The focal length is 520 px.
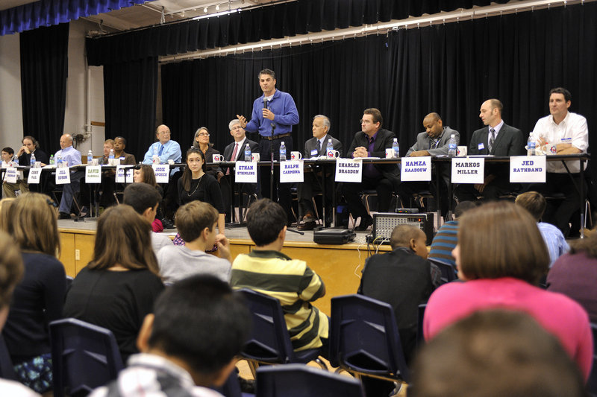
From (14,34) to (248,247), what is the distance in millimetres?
7221

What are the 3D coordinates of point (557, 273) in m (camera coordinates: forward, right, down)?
(1.79, 0.89, 0.26)

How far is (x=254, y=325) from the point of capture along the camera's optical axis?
79.6 inches

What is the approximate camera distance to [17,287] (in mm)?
1669

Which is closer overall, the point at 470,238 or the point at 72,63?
the point at 470,238

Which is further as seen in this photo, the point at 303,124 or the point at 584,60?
the point at 303,124

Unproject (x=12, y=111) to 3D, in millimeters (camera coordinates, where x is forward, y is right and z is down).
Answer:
(8789, -4863, -1484)

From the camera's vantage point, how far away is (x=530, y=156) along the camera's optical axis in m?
3.87

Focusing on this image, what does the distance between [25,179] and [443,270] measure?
6549 millimetres

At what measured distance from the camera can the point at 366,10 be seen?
6715mm

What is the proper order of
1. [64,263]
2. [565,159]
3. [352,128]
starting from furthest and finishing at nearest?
1. [352,128]
2. [64,263]
3. [565,159]

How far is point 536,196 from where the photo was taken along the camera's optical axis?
2.84 metres

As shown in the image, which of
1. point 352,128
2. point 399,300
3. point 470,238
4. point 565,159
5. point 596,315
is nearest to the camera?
point 470,238

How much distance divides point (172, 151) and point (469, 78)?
4.26m

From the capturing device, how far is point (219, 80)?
381 inches

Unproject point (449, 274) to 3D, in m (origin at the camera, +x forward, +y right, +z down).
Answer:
(2.47, 0.72, 0.36)

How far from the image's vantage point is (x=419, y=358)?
1.75ft

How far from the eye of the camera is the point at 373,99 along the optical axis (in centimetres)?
828

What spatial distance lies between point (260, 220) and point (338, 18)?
5463mm

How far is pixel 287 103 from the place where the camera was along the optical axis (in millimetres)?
5734

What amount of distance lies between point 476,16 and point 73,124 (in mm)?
7024

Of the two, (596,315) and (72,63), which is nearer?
(596,315)

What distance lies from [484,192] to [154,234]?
2.95 m
